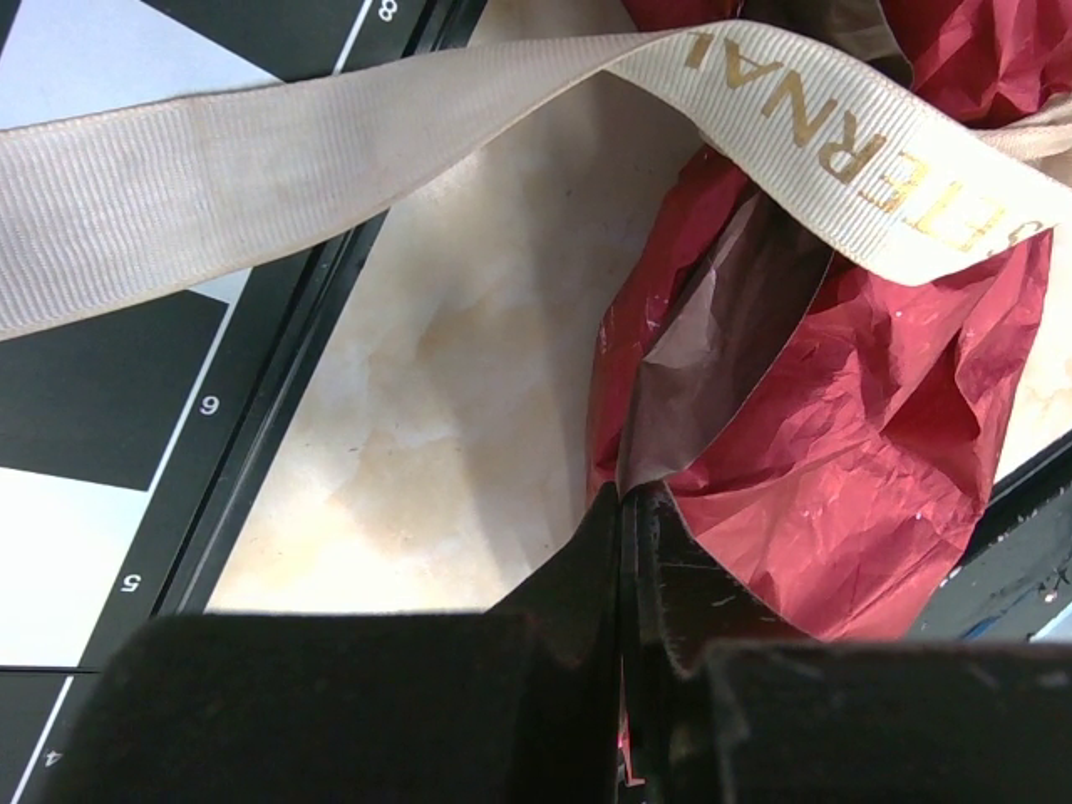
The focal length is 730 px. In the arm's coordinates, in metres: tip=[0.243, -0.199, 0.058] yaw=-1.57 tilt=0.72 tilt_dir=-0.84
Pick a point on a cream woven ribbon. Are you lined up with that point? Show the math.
Cream woven ribbon: pixel (82, 213)
Going straight down, the gripper lands at: (535, 415)
Error right in the picture ~ -0.079 m
Error up in the picture ~ 0.061 m
Picture right, in the arm's axes = (cos(yaw), sin(yaw)) = (cos(-1.57), sin(-1.57)) = (0.001, -1.000)
Picture up, in the arm's axes = (-sin(yaw), cos(yaw)) = (1.000, 0.001)
Move = error right * picture right + error up * picture up = -0.079 * (0.001, -1.000) + 0.061 * (1.000, 0.001) = (0.061, 0.079) m
Goal = tip + move = (0.243, -0.199) + (0.061, 0.079) = (0.304, -0.120) m
Length of the move = sqrt(0.061**2 + 0.079**2) = 0.100 m
Lined up (within 0.02 m)? 0.100 >= 0.02, so no
